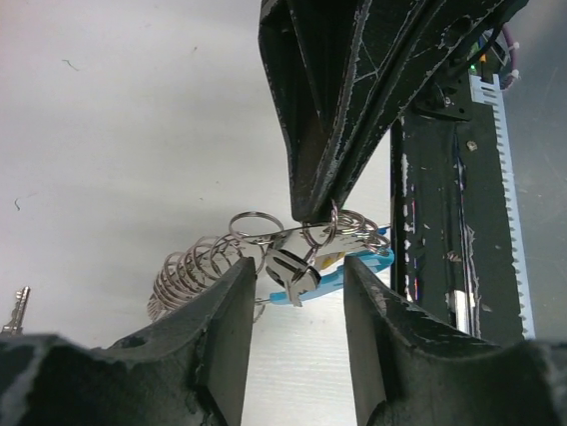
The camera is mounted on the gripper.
What's the depth to the spot at (381, 201)?
[A] 364 millimeters
[B] 226 millimeters
[C] 140 millimeters
-> [A] 364 millimeters
Answer this for the image: the spot at (91, 124) closer to the camera than the spot at (544, 108)?
[A] Yes
[B] No
-> [A] Yes
The spot at (184, 345): less than 40 millimeters from camera?
[A] Yes
[B] No
-> [B] No
Let me know the depth of the spot at (211, 308).
[A] 137 millimeters
[B] 94 millimeters
-> [B] 94 millimeters
Estimate how far the spot at (91, 124) lies from the spot at (544, 108) in the physical scene.
[A] 488 millimeters
[B] 289 millimeters
-> [A] 488 millimeters
